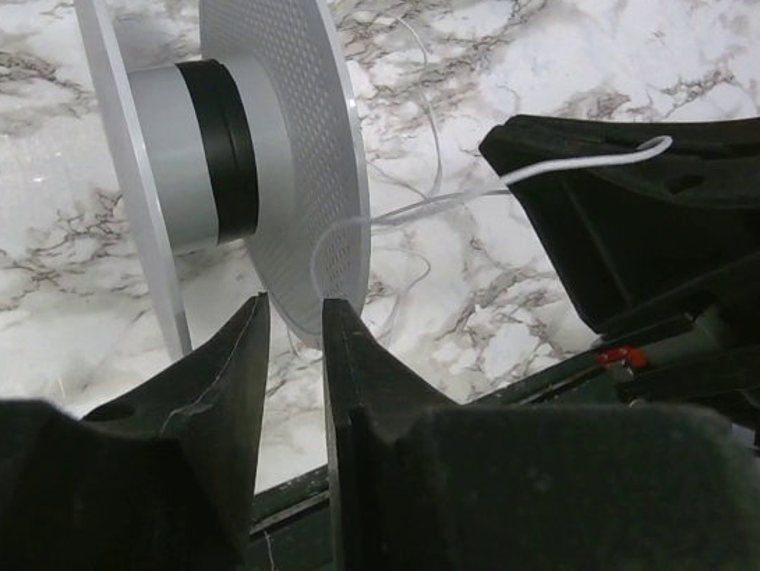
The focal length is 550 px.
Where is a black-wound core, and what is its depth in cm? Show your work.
Pixel: (212, 87)
Endpoints: (205, 61), (245, 236)
Size in pixels = √((245 − 205)² + (236 − 61)²) = 180 px
Actual size ≈ 7.4 cm
Distance = focal length × actual size / size in pixels = 550 × 7.4 / 180 = 22.6 cm
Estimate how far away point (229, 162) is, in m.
0.21
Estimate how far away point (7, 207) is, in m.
0.31
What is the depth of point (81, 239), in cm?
32.2
